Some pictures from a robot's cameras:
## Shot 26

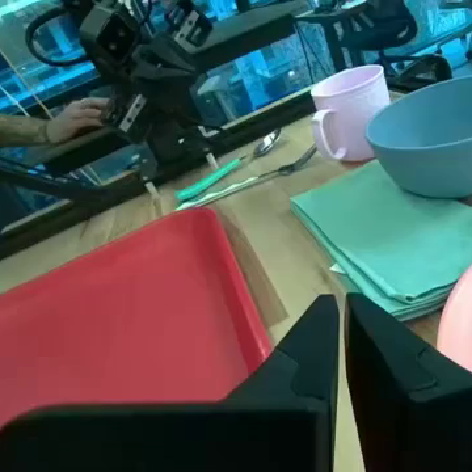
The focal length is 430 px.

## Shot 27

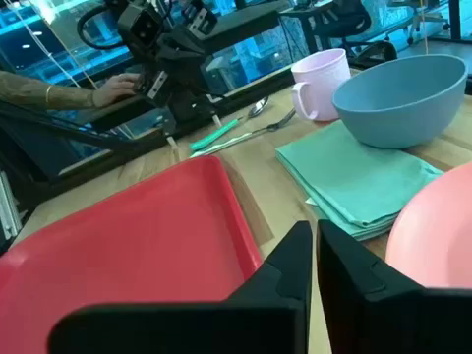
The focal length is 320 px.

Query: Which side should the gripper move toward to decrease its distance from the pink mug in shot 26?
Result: right
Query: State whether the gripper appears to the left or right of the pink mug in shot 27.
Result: left
